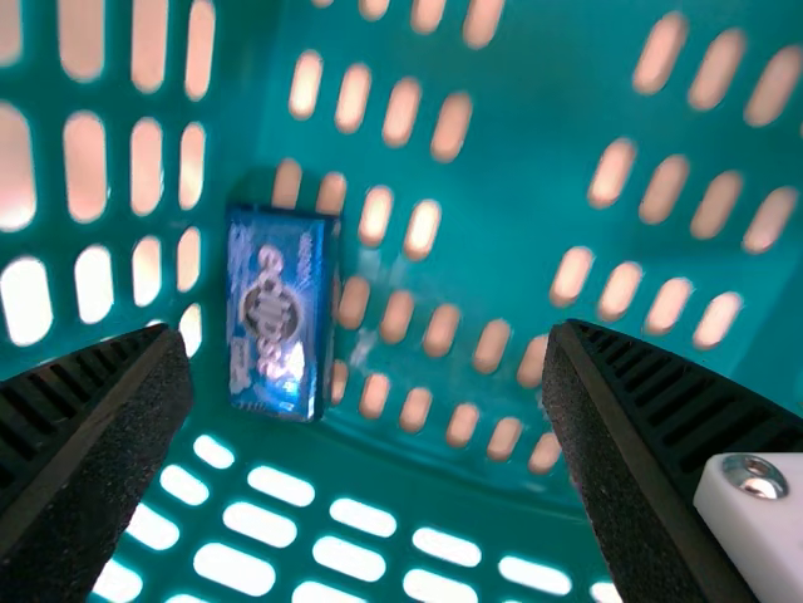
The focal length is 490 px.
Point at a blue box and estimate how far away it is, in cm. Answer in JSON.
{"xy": [282, 251], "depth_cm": 17.0}
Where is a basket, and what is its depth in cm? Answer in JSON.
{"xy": [531, 163], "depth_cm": 16.9}
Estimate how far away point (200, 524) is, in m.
0.167
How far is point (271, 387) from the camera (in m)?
0.185
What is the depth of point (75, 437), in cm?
7.8
